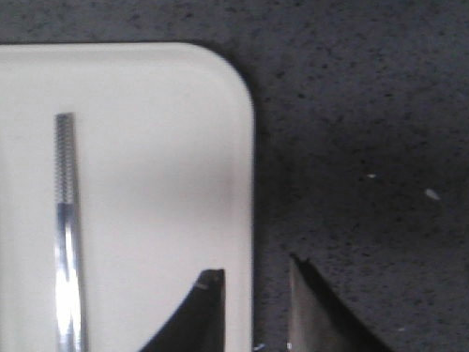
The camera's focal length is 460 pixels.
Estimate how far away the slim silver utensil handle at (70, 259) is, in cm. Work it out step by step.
Actual size ≈ 1.1 cm
Endpoints: (56, 260), (80, 259)
Size in the image = √((80 - 56)² + (260 - 259)²) = 24 px
Depth = focal length · actual size / size in the image = 460 · 1.1 / 24 = 21.1 cm
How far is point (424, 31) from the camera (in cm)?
22.0
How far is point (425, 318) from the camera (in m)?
0.23
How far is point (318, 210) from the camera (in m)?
0.22
